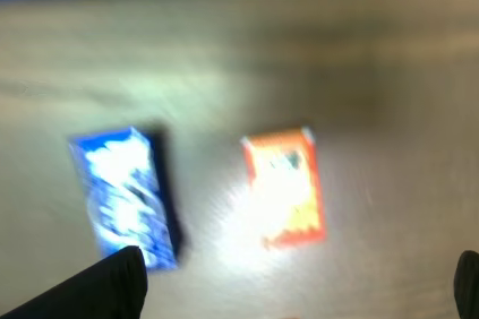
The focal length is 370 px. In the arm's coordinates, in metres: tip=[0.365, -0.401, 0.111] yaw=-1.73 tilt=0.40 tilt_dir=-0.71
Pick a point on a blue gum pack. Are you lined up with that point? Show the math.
Blue gum pack: at (123, 199)
Where the gripper would land: (264, 180)
Gap right in the image ~ -0.070 m
Gap up in the image ~ -0.006 m
Image right, in the arm's axes = (cos(yaw), sin(yaw)) = (cos(-1.73), sin(-1.73)) = (-0.159, -0.987)
Image up, in the arm's axes = (-sin(yaw), cos(yaw)) = (0.987, -0.159)
Move = gap right * image right + gap up * image up = -0.070 * (-0.159, -0.987) + (-0.006) * (0.987, -0.159) = (0.005, 0.070) m
New position = tip + move = (0.365, -0.401) + (0.005, 0.070) = (0.370, -0.331) m
Length of the move = sqrt(0.005**2 + 0.070**2) = 0.070 m
Lined up (within 0.02 m)? 0.070 >= 0.02, so no
